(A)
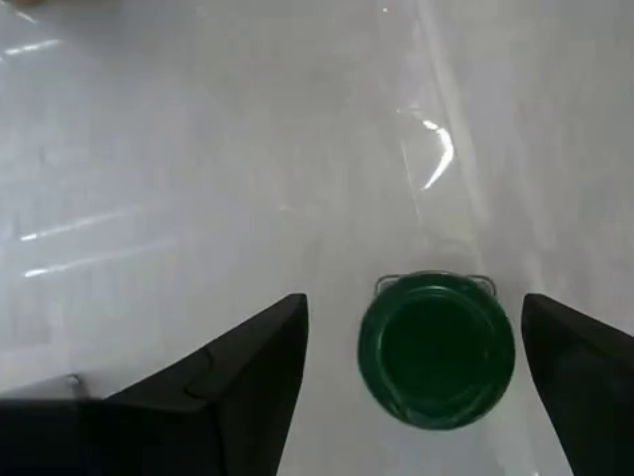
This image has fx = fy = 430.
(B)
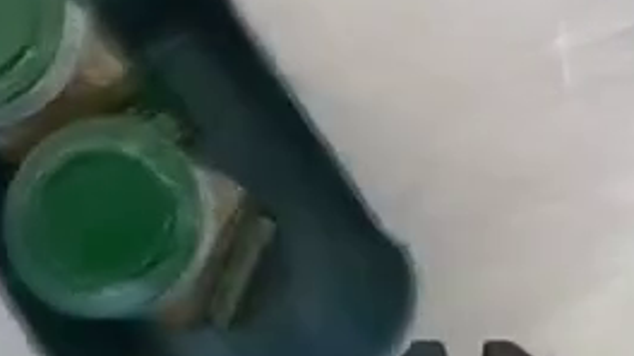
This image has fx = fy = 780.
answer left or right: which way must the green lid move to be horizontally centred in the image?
right
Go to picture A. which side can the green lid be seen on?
right
